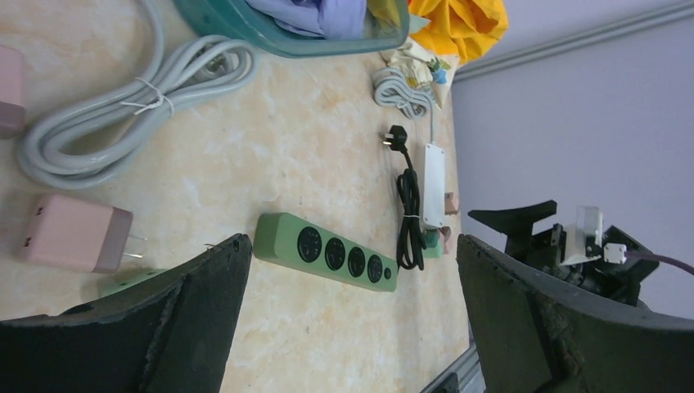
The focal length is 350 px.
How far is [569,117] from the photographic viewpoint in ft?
2.76

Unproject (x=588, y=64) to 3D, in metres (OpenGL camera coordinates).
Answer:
(0.557, 0.313, -0.827)

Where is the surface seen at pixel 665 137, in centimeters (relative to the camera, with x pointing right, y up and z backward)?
(66.0, 12.5, -73.6)

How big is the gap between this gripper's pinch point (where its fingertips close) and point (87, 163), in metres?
0.17

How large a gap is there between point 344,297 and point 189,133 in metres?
0.27

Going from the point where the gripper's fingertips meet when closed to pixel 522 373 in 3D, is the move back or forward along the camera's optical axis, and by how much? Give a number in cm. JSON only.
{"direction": "back", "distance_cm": 5.8}

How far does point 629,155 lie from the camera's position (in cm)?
76.8

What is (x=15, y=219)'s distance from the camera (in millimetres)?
200

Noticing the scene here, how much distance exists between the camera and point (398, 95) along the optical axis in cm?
60.3

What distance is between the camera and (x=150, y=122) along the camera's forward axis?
0.24m

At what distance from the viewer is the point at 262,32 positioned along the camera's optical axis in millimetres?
262

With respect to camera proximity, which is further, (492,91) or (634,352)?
(492,91)

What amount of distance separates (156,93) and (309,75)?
22.8 centimetres

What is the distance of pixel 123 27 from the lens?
0.852ft

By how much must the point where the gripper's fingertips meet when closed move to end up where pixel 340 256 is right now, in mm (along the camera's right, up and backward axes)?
(-15, -49, -257)

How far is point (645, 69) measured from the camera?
76.6 cm

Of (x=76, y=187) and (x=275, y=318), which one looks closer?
(x=76, y=187)

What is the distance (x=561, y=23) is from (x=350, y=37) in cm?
59.9

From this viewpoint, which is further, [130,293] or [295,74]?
[295,74]

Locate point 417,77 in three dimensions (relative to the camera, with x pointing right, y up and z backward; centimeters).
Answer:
(11.3, 20.7, -61.4)

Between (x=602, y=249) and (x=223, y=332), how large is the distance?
1.598 ft

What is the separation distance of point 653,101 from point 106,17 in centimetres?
96.9

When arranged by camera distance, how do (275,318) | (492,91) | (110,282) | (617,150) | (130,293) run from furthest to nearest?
1. (492,91)
2. (617,150)
3. (275,318)
4. (110,282)
5. (130,293)

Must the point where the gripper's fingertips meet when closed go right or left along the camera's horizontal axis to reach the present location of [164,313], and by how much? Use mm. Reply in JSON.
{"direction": "left", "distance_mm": 44}

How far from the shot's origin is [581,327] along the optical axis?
68 mm

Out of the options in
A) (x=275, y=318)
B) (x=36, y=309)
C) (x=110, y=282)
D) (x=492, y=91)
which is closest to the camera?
(x=36, y=309)

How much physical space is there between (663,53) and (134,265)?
1027 mm
